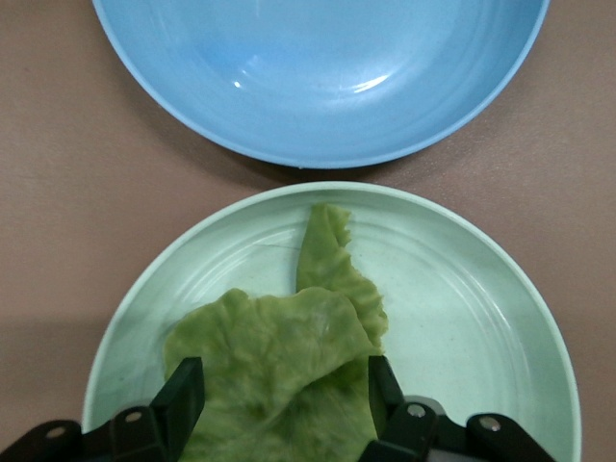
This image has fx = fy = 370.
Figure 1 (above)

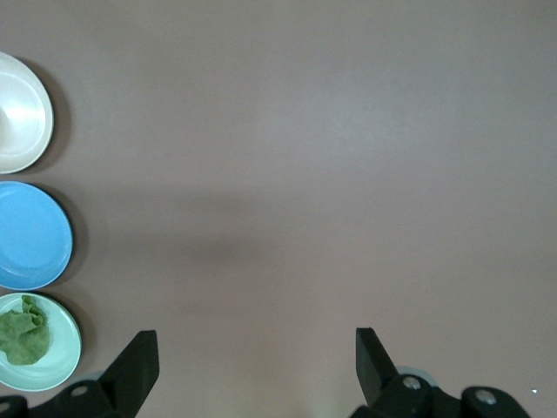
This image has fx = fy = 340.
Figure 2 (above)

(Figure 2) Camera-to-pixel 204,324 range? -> 64.3 cm.
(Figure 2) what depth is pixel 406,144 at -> 57.9 cm.
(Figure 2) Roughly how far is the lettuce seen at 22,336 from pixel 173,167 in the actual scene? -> 43.0 cm.
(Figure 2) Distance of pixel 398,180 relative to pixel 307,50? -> 26.8 cm.
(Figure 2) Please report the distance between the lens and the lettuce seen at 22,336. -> 62.5 cm.
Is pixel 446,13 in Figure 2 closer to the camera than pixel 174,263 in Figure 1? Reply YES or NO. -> NO.
